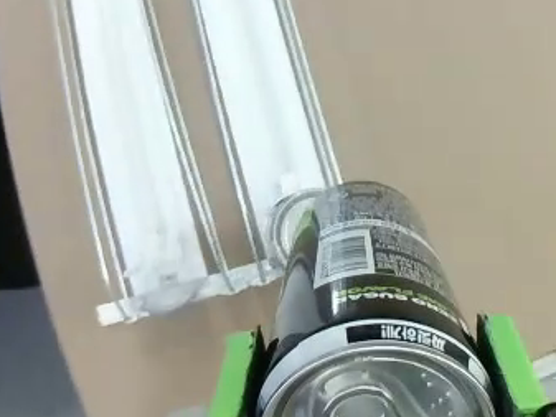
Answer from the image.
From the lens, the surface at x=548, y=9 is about 53.1 cm away.
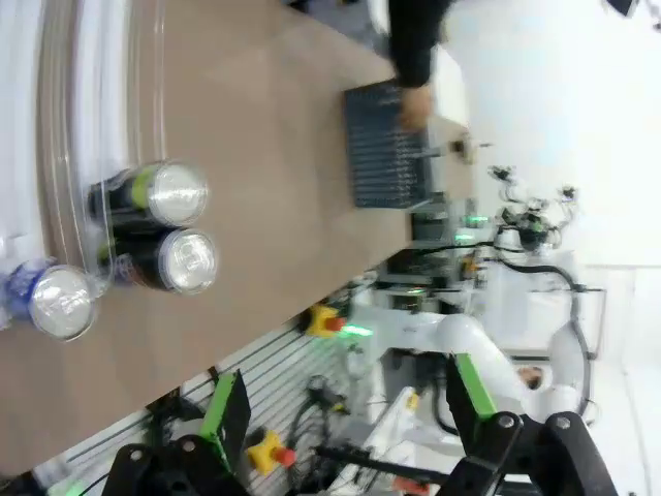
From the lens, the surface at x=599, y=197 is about 324.6 cm away.
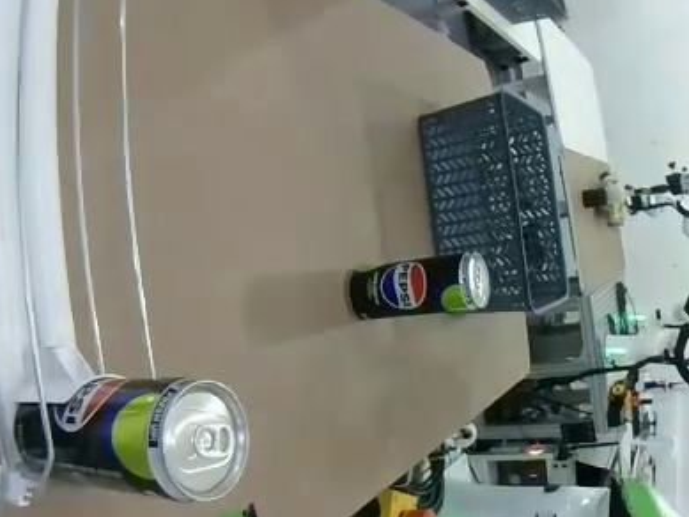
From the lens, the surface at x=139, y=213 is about 44.6 cm away.
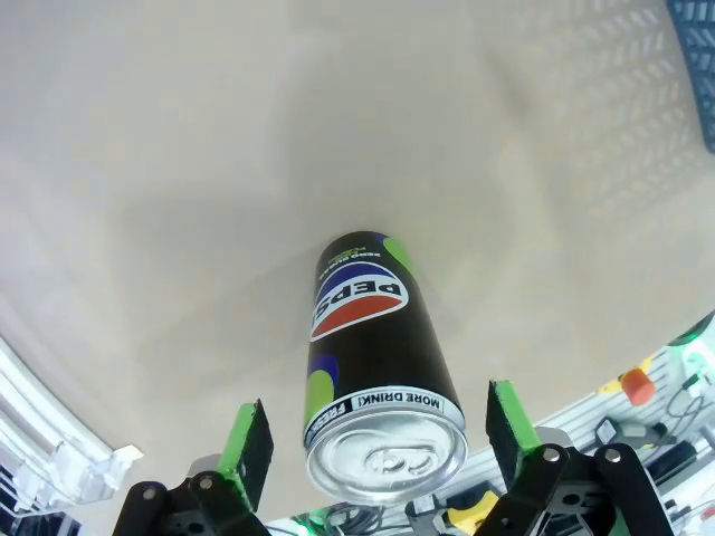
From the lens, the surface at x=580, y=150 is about 20.9 cm away.
